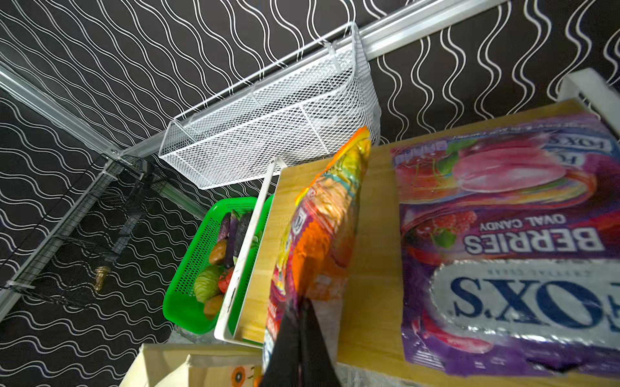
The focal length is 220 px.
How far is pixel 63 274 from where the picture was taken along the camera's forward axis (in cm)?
55.3

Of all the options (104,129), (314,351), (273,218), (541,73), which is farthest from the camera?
(104,129)

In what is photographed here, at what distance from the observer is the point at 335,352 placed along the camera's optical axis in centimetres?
10.8

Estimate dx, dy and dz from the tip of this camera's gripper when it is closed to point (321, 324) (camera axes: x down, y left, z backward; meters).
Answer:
(0.008, -0.011, -0.004)

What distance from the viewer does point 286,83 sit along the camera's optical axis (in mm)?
348

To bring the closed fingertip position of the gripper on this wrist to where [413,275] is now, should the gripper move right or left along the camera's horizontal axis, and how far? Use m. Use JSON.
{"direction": "right", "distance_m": 0.076}

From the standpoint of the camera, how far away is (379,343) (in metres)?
0.150

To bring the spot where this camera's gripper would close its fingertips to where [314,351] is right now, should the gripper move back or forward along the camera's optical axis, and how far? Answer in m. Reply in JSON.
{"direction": "back", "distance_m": 0.029}

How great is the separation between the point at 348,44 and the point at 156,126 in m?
0.522

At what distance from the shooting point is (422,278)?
0.445 feet

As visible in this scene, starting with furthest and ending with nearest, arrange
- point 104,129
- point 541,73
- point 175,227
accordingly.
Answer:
point 175,227 → point 104,129 → point 541,73

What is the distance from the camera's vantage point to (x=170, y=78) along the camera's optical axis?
44.9 centimetres

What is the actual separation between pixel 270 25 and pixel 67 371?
0.881m

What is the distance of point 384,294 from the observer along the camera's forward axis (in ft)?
0.535

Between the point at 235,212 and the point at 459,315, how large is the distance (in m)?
0.742

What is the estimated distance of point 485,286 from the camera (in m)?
0.118

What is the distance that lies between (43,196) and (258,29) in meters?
0.655

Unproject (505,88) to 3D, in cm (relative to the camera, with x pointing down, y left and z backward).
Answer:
(-13.8, -30.7, -32.0)

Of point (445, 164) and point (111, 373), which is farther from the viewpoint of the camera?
point (111, 373)

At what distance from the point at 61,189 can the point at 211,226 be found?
0.400m

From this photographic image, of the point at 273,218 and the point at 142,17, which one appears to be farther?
the point at 142,17

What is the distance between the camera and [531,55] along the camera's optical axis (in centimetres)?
28.6

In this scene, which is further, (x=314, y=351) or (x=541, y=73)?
(x=541, y=73)

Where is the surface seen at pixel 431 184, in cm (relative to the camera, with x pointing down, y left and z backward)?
(-0.3, -9.9, -16.2)

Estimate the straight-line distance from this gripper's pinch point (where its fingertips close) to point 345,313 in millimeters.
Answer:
95

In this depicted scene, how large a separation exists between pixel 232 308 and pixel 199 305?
0.576 meters

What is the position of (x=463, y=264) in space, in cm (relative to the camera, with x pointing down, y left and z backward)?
(4.2, -9.6, -12.7)
